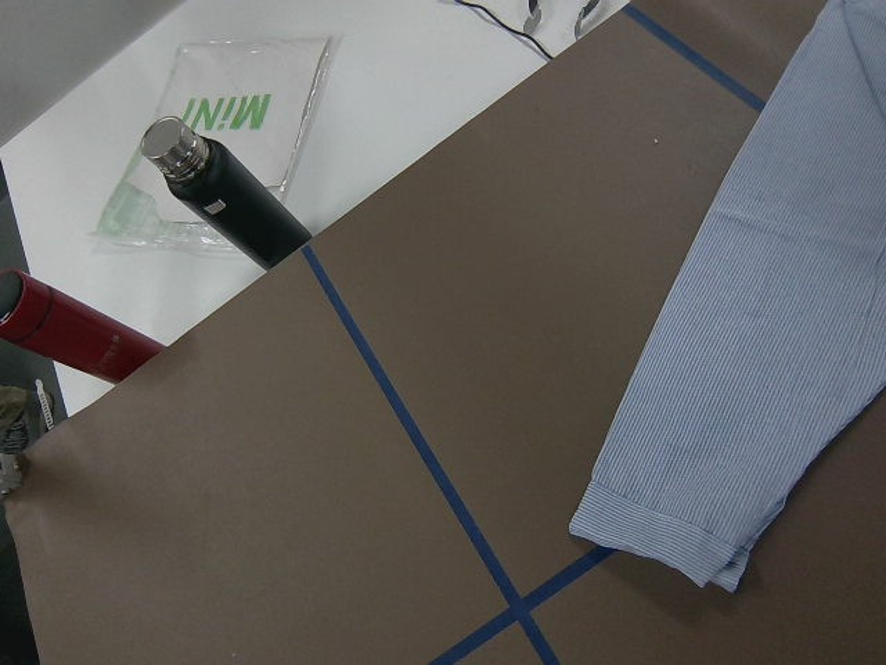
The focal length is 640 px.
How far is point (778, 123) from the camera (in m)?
0.538
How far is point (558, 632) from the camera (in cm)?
45.0
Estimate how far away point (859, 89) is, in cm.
52.5
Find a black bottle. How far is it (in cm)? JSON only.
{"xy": [208, 179], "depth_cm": 61.2}
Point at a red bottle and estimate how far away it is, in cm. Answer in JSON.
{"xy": [50, 324], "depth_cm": 61.5}
